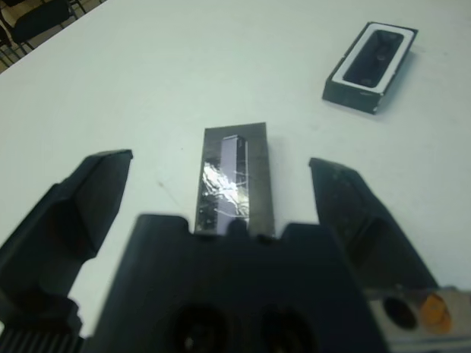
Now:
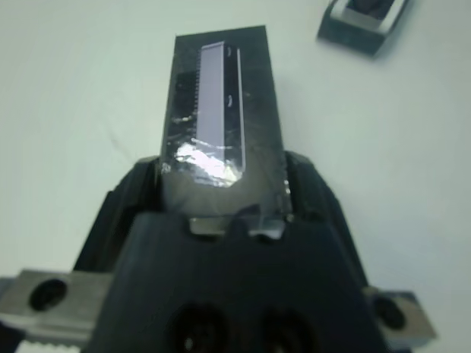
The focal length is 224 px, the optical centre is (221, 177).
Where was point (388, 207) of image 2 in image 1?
hidden
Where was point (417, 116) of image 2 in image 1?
[412, 164]
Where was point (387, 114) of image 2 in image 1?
[384, 162]
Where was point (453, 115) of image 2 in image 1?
[446, 163]
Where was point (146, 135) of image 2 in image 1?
[184, 180]
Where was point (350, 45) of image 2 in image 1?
[351, 104]
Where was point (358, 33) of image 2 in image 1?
[357, 95]
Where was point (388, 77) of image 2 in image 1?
[386, 130]
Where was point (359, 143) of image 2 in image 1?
hidden
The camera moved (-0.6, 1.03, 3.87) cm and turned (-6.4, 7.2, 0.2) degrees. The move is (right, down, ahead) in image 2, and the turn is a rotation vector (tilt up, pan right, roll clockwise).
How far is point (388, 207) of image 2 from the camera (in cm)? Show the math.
Match in image 1: hidden, so can't triangulate
Depth: about 12.7 cm
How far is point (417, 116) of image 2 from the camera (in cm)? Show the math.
Match in image 1: (412, 164)
Lens distortion: small
With the camera's turn undone = (412, 164) rotated by (6.4, -7.2, -0.2) degrees = (370, 140)
Shift in x = 370 - 417 = -47 px
Pixels from centre = 370 - 221 = 149 px
Depth = (focal length * move right - pixels from centre * move ahead) / shift = (224 * (-0.6) - 149 * 3.87) / (-47) = (-134.4 - 576.63) / (-47) = -711.03 / (-47) = 15.1 cm
